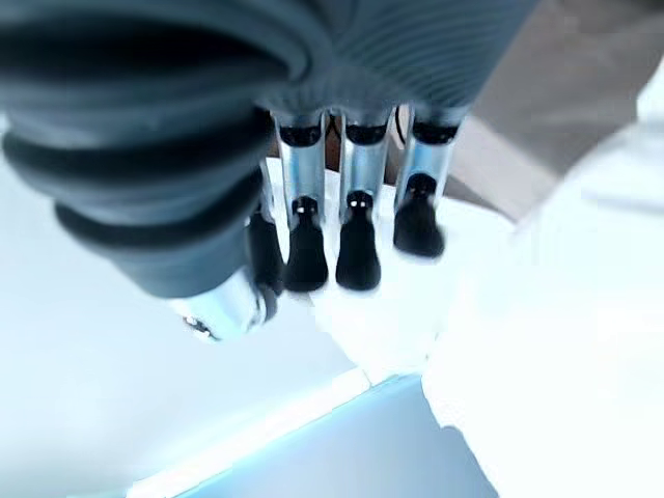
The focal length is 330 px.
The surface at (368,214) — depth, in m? about 0.131 metres
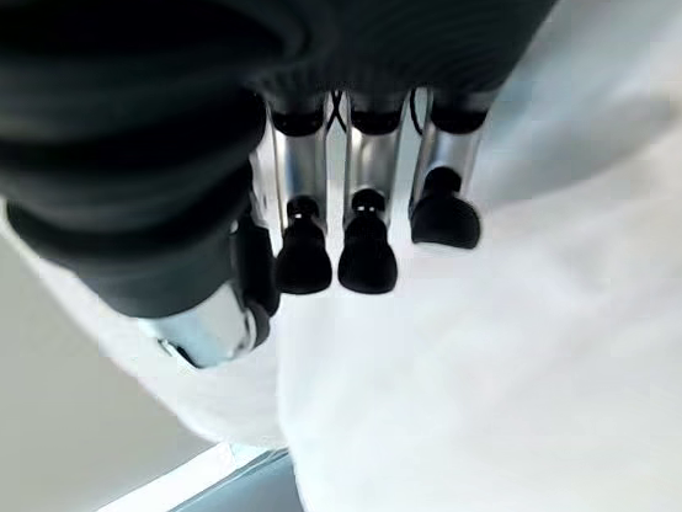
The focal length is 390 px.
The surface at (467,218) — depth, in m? about 0.115 metres
